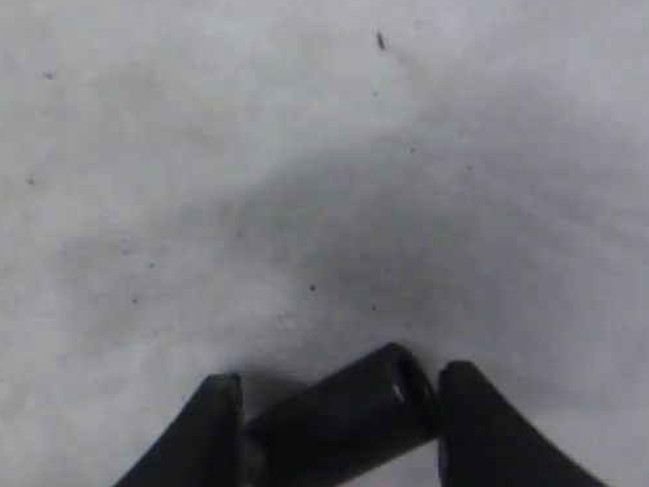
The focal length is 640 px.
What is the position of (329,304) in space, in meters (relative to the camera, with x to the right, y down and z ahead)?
(0.001, 0.011, 0.115)

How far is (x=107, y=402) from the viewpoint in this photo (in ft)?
0.398

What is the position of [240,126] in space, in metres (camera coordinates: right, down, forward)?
(-0.013, -0.018, 0.100)

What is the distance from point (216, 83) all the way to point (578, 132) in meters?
0.058

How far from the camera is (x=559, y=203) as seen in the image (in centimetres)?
10.8

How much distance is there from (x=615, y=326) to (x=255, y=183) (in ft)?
0.233

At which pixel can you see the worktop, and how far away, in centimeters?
(302, 90), 9.8 centimeters

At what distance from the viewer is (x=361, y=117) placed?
10.0cm

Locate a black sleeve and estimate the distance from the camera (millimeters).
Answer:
(330,443), 115 millimeters

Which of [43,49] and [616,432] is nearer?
[43,49]

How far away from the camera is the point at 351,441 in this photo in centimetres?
11.5

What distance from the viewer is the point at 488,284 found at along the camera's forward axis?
0.377ft

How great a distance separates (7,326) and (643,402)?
0.391 ft

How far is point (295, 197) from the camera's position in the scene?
105mm

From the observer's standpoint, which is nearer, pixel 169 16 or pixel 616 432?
pixel 169 16

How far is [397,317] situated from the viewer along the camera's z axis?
4.61 inches

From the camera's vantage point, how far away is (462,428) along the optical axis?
0.321 feet
